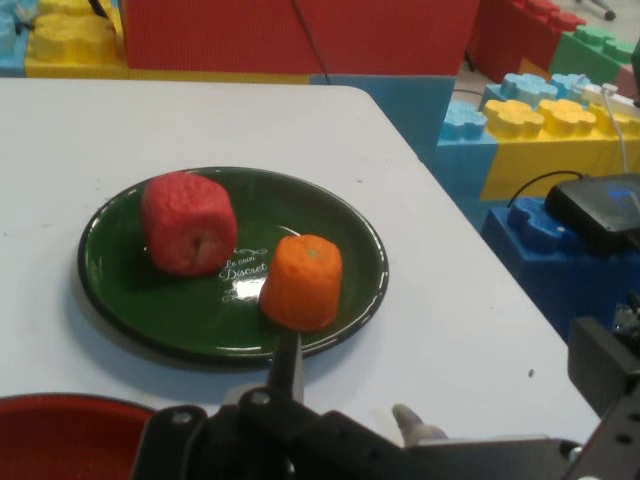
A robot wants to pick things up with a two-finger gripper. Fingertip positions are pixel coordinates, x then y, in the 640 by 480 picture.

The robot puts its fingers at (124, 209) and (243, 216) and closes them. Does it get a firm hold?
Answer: Yes

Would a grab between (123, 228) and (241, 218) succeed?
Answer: Yes

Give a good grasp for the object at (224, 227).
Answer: [[126, 220], [244, 224]]

